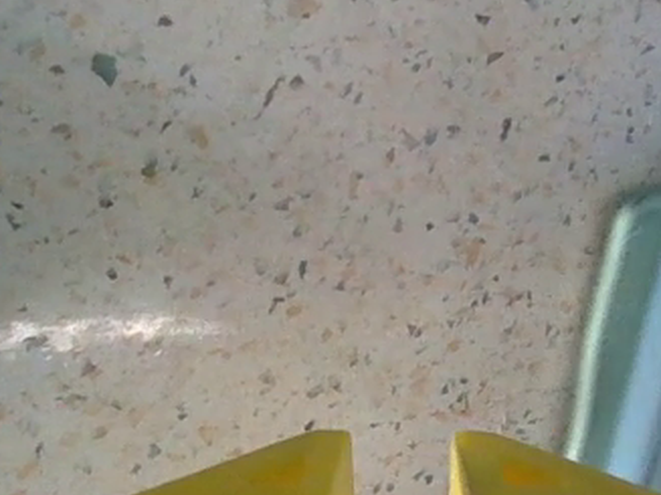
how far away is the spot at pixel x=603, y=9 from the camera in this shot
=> 14 cm
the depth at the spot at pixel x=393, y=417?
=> 16 cm
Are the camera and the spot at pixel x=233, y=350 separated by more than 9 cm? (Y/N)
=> Y
